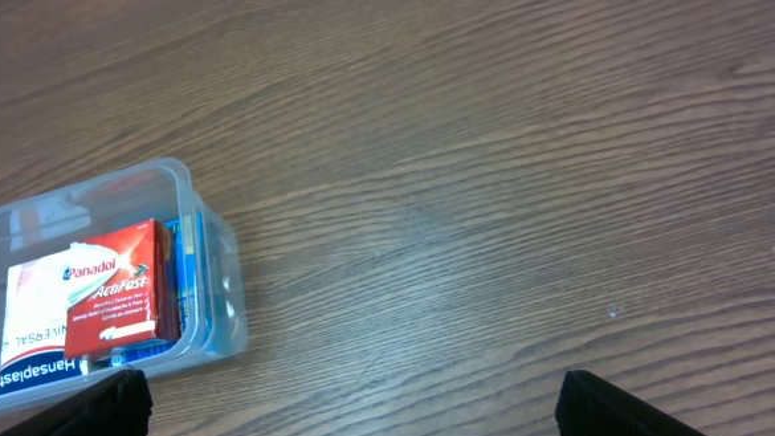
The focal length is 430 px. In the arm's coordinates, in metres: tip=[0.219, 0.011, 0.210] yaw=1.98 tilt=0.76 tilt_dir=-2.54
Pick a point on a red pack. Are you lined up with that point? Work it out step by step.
Red pack: pixel (122, 298)
Spot straight below the gripper: (402, 382)
Offset right in the image ≈ -0.182 m
Offset up in the image ≈ 0.052 m
Image right, in the arm's axes = (cos(yaw), sin(yaw)) = (cos(1.98), sin(1.98)) = (-0.398, 0.917)
Image up, in the arm's axes = (-sin(yaw), cos(yaw)) = (-0.917, -0.398)
Move = offset right × image right + offset up × image up = -0.182 × (-0.398, 0.917) + 0.052 × (-0.917, -0.398) = (0.025, -0.188) m
Target = tip + move = (0.219, 0.011) + (0.025, -0.188) = (0.244, -0.177) m
Length of the move = √(0.025² + (-0.188)²) = 0.190 m
Lined up (within 0.02 m)? 0.190 ≥ 0.02, so no
